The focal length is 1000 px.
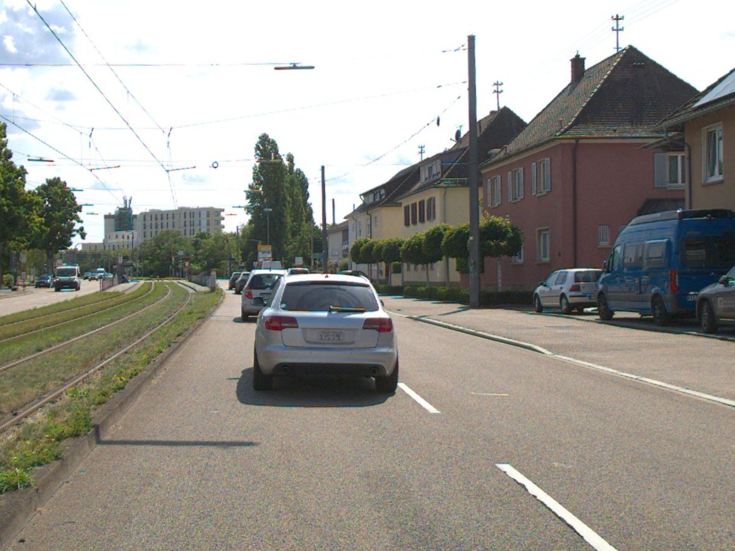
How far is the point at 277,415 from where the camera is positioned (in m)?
10.7

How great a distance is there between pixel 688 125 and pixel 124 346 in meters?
19.4

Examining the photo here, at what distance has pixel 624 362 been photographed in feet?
56.8

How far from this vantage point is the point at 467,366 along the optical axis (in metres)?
16.4

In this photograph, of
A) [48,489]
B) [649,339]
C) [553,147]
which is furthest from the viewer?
[553,147]

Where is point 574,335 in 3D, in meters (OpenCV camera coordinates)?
(4.63, 1.29, 22.90)

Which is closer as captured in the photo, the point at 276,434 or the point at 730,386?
the point at 276,434

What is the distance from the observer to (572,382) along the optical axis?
14.4 m

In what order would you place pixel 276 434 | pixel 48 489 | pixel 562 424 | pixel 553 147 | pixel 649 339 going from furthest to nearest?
pixel 553 147
pixel 649 339
pixel 562 424
pixel 276 434
pixel 48 489

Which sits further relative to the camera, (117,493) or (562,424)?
(562,424)

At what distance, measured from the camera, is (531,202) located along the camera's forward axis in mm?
46760

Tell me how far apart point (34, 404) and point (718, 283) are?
16.4 meters

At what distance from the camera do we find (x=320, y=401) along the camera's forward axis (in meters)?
11.8

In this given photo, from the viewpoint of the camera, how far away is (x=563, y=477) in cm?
769

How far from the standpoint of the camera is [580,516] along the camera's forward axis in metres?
6.47

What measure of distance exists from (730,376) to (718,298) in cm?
814

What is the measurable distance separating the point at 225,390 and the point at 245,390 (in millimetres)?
306

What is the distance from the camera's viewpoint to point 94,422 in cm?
863

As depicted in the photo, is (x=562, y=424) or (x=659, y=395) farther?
(x=659, y=395)

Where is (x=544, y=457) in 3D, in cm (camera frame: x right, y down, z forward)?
(147, 145, 850)

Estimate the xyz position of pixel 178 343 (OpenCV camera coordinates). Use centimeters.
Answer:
(-361, 124, 1893)

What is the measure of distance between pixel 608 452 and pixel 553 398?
3596 mm

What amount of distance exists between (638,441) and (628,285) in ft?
63.2
